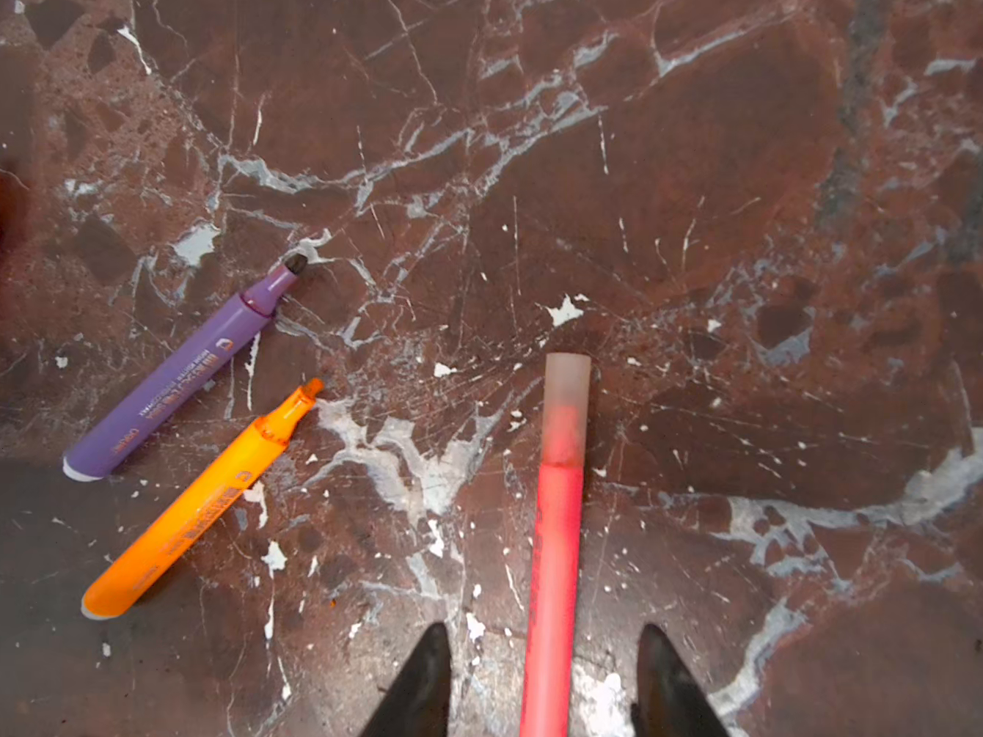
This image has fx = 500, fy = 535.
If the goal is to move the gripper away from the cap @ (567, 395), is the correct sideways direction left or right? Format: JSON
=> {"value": "left"}
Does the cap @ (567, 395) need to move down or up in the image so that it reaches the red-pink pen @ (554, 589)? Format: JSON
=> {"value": "down"}
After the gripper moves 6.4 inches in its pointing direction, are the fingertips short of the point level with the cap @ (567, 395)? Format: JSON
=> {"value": false}
